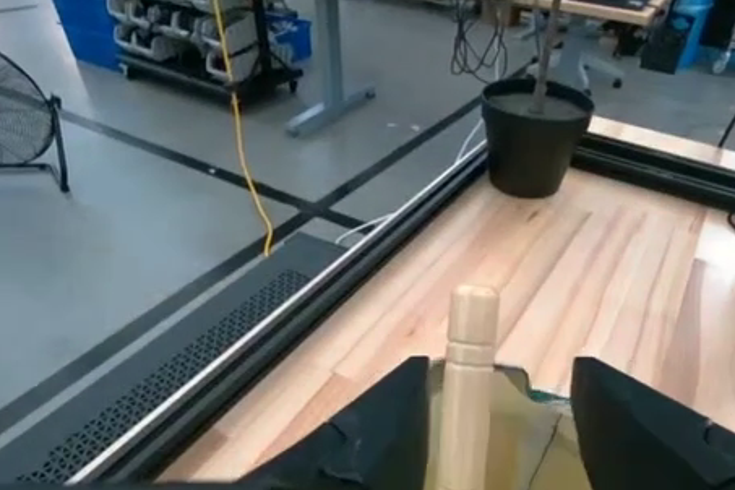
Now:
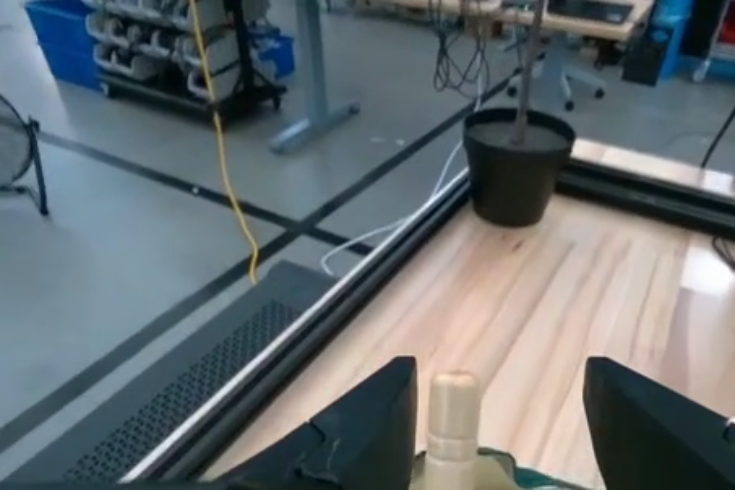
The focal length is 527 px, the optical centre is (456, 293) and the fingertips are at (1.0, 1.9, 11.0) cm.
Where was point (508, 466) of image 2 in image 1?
[522, 385]
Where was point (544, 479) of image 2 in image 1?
[558, 398]
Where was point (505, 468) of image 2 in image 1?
[519, 387]
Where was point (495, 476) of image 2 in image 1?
[510, 392]
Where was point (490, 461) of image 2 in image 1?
[505, 379]
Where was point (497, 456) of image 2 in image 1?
[512, 373]
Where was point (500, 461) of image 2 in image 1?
[514, 380]
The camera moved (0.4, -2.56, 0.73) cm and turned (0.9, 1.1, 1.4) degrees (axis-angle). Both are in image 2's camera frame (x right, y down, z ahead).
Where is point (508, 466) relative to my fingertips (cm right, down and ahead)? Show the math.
Same point in image 1: (522, 385)
Lens distortion: small
With the camera's turn undone = (522, 385) rotated by (-0.9, -1.1, -1.4) degrees = (514, 392)
Parallax in y = 392 - 466 = -74 px
Pixels from centre = 392 - 293 = 99 px
Depth = (focal length * move down - pixels from centre * move ahead) / parallax = (527 * (-2.56) - 99 * 0.73) / (-74) = (-1349.12 - 72.27) / (-74) = -1421.39 / (-74) = 19.2 cm
Right of the camera = (x - centre x) * depth / focal length = (508 - 456) * 19.2 / 527 = 1.9 cm
Down from the camera = (y - centre y) * depth / focal length = (466 - 293) * 19.2 / 527 = 6.3 cm
Offset = (right, down, depth) - fingertips = (1.9, 6.3, 19.2) - (1.0, 1.9, 11.0) = (0.9, 4.4, 8.2) cm
Between the fingers? no
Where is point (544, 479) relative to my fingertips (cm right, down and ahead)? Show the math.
Same point in image 1: (558, 398)
Lens distortion: small
With the camera's turn undone = (558, 398) rotated by (-0.9, -1.1, -1.4) degrees = (550, 404)
Parallax in y = 404 - 479 = -75 px
Pixels from centre = 404 - 293 = 111 px
Depth = (focal length * move down - pixels from centre * move ahead) / parallax = (527 * (-2.56) - 111 * 0.73) / (-75) = (-1349.12 - 81.03) / (-75) = -1430.15 / (-75) = 19.1 cm
Right of the camera = (x - centre x) * depth / focal length = (544 - 456) * 19.1 / 527 = 3.2 cm
Down from the camera = (y - centre y) * depth / focal length = (479 - 293) * 19.1 / 527 = 6.7 cm
Offset = (right, down, depth) - fingertips = (3.2, 6.7, 19.1) - (1.0, 1.9, 11.0) = (2.2, 4.8, 8.1) cm
Between the fingers? no
